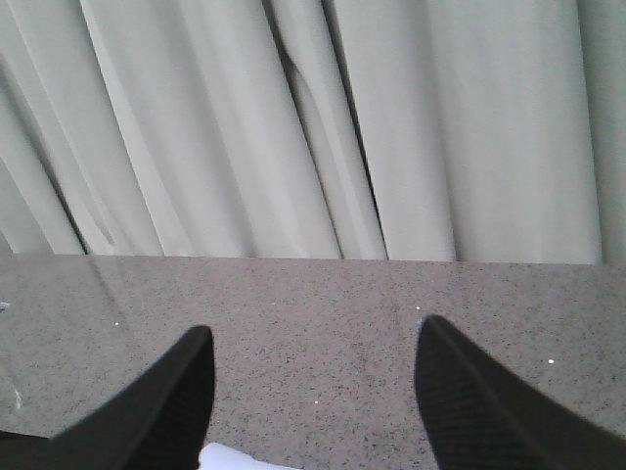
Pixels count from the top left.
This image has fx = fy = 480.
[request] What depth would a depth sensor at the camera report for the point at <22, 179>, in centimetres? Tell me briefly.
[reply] 96.1 centimetres.
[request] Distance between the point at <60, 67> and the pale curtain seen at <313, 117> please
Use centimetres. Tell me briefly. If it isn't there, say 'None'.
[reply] About 43.6 centimetres.
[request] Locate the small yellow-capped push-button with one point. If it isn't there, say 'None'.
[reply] None
